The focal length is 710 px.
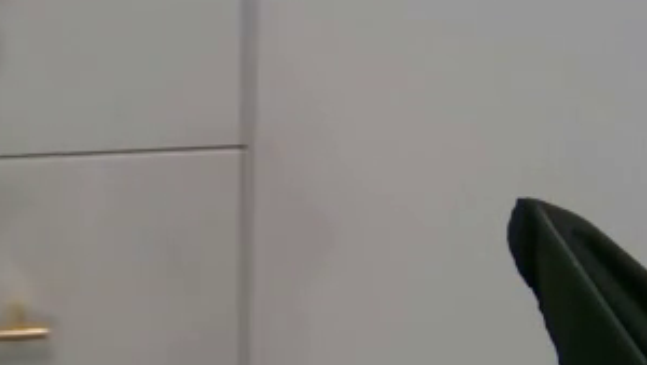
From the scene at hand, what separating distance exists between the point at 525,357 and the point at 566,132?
0.22 meters

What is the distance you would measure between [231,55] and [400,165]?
140 mm

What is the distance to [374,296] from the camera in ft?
1.80

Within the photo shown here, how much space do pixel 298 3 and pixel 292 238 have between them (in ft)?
0.55

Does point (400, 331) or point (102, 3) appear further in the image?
point (400, 331)

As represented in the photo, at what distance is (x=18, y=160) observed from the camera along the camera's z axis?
0.42 m

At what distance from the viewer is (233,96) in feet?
1.41

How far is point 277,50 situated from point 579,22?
0.18m

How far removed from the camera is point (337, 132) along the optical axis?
461mm

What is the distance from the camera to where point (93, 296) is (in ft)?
1.60

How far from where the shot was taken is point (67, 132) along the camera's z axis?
0.41 metres

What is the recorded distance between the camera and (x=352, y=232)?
1.670ft

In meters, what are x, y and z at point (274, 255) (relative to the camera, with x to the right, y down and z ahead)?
(-0.036, 0.053, 0.506)

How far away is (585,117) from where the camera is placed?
500 millimetres

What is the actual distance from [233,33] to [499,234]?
252 mm

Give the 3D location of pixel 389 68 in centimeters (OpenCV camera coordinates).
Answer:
(3.7, -6.8, 44.5)

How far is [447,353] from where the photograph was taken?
0.60m

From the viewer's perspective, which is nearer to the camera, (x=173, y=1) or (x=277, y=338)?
(x=173, y=1)

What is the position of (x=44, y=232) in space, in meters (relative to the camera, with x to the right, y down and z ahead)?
(-0.186, 0.033, 0.448)

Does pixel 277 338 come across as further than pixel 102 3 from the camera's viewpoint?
Yes

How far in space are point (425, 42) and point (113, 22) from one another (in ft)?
0.60
